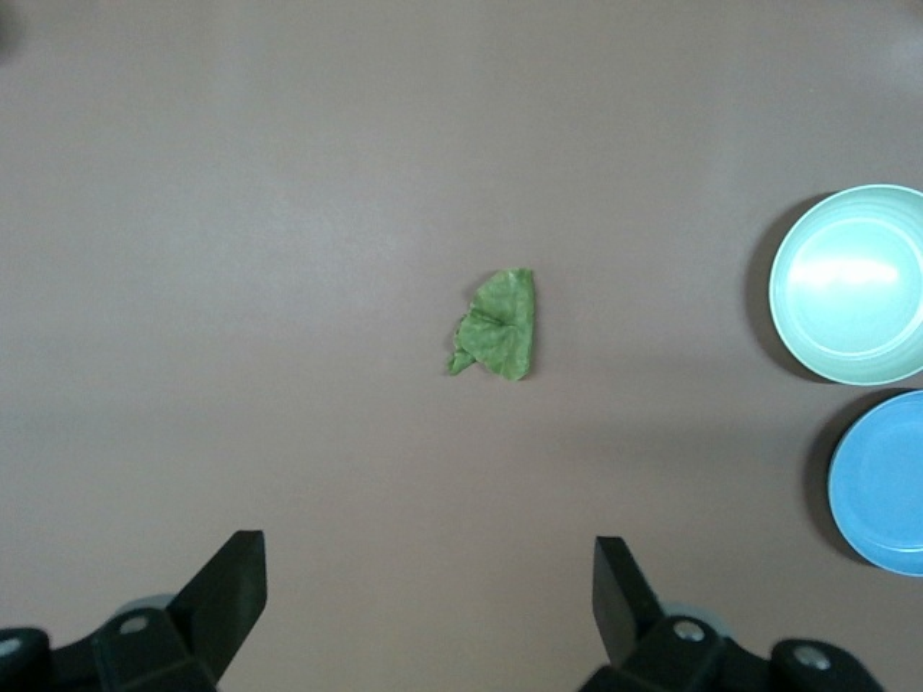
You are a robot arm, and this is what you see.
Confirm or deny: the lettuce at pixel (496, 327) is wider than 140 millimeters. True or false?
false
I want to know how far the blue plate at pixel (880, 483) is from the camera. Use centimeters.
Approximately 58.5 centimeters.
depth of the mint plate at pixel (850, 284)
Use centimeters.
Its depth is about 56.6 centimeters.
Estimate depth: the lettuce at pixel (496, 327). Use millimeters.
Depth: 573 millimeters.
